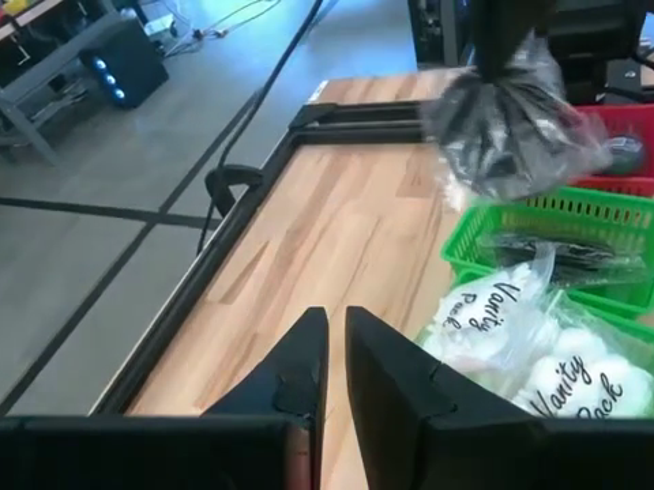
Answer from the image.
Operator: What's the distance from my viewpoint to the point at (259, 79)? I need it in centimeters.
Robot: 305.5 centimeters
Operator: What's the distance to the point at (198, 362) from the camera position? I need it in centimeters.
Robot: 45.2 centimeters
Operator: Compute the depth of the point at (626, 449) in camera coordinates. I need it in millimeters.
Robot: 36 millimeters
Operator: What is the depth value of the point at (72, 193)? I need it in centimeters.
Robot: 270.3 centimeters
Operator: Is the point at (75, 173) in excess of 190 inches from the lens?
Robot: No
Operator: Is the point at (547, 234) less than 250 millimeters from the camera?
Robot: No
